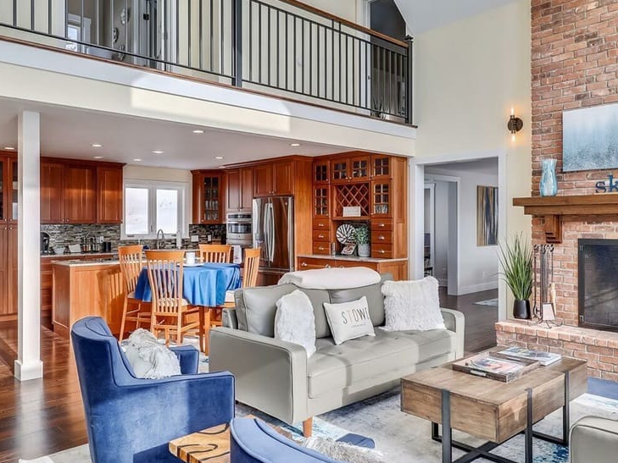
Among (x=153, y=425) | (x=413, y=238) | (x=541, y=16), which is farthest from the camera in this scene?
(x=413, y=238)

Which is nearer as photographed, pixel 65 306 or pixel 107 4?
pixel 65 306

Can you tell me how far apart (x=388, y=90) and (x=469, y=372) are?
5.58 meters

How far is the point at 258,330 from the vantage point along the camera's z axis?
11.4 feet

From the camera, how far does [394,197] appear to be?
6683 millimetres

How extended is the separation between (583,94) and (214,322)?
176 inches

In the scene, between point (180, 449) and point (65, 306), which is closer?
point (180, 449)

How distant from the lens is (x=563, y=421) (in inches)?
123

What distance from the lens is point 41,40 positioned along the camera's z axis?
5517 mm

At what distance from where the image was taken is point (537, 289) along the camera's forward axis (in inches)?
206

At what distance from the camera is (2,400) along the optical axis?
11.9 ft

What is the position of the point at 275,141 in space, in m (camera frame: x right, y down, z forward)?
(-0.39, -1.04, 5.78)

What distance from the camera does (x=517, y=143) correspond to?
5629mm

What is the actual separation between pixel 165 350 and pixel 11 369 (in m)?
2.85

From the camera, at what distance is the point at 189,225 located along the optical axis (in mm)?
9173

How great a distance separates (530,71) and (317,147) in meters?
2.51

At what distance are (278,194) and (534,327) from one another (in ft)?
13.2

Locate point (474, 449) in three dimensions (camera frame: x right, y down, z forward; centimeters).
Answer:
(93, 123, 287)

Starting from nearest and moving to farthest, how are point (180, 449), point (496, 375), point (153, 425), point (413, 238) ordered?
point (180, 449) < point (153, 425) < point (496, 375) < point (413, 238)

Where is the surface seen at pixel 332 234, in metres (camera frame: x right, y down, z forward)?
(0.34, 0.04, 7.38)

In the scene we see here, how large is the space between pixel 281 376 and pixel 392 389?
1.20 meters

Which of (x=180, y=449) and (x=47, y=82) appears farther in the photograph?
(x=47, y=82)

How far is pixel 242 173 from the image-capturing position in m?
8.25
